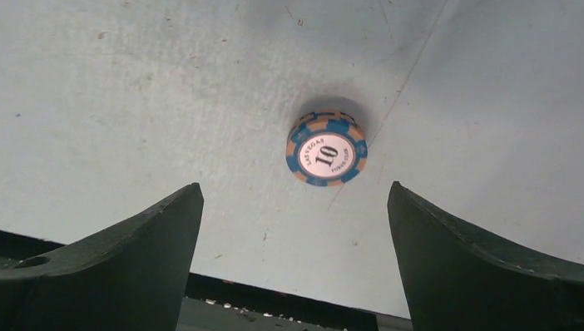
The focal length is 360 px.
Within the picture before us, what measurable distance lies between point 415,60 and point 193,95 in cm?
10.4

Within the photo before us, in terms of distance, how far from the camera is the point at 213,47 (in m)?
0.157

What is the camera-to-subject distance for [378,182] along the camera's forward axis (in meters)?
0.203

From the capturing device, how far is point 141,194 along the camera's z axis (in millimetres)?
215

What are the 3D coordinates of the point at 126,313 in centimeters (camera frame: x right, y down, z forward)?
(-3.9, 3.5, 8.5)

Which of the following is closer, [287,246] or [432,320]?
[432,320]

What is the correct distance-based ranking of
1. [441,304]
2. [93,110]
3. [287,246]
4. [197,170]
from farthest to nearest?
[287,246] > [197,170] > [93,110] > [441,304]

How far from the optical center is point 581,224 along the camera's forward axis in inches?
8.58

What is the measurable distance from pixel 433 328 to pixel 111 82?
16.7 cm

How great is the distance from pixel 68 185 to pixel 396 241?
189 mm

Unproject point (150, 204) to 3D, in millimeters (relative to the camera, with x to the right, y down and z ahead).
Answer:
(-86, 23, 220)

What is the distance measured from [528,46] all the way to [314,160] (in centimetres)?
10.7

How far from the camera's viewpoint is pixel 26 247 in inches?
9.96

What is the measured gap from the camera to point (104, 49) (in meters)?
0.159

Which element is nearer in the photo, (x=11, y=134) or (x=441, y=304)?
(x=441, y=304)

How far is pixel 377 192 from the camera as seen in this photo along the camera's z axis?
0.682 ft

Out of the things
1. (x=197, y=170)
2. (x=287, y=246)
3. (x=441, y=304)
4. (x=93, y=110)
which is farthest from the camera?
(x=287, y=246)

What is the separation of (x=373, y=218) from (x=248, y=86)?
4.43 inches

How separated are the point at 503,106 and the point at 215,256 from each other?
0.197 metres

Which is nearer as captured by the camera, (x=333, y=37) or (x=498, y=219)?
(x=333, y=37)

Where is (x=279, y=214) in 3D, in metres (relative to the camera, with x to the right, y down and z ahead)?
(-0.007, 0.030, 0.222)

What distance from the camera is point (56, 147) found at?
0.195 metres

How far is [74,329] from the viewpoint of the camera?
0.066 metres
